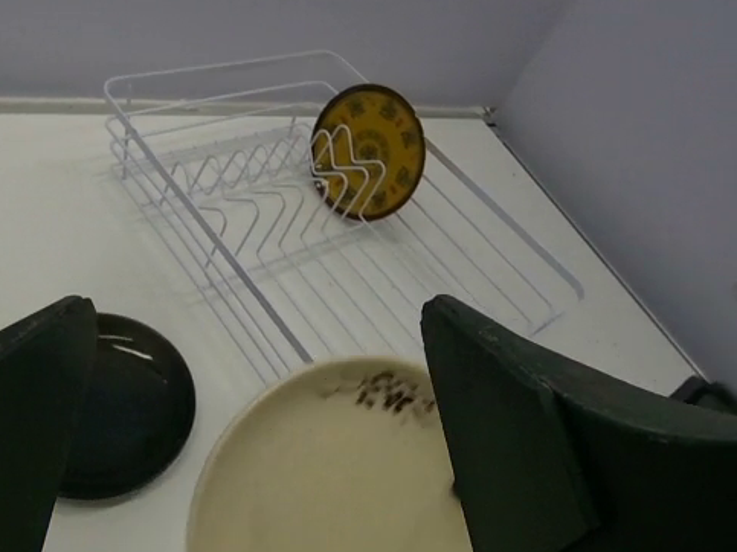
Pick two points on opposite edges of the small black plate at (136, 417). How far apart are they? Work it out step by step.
Real size: about 13.1 cm
Edges: (118, 495), (153, 332)
Size in the image = sqrt((153 - 118)^2 + (495 - 332)^2) = 167 px
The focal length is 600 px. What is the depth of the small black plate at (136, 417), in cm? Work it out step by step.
Depth = focal length * real size / size in the image = 600 * 13.1 / 167 = 47.1 cm
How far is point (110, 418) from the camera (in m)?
0.448
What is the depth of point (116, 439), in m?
0.438
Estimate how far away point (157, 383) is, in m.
0.477
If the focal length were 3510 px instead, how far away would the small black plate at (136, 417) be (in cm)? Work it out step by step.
Depth = focal length * real size / size in the image = 3510 * 13.1 / 167 = 275.3 cm
